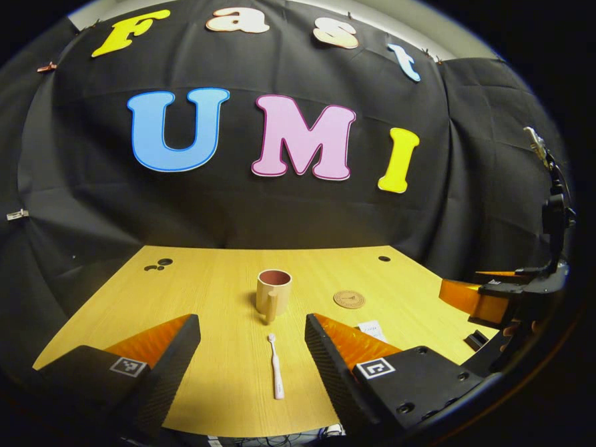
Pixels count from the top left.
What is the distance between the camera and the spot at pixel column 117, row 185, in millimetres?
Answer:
~516 millimetres
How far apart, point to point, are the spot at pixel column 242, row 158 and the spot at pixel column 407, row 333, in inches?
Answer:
~27.8 inches
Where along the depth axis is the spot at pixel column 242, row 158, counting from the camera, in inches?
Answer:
~24.4 inches
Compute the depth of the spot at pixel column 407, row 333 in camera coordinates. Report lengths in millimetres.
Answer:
~377 millimetres
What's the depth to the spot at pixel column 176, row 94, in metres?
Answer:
~0.458 metres
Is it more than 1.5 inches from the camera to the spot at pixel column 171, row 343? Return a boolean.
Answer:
true
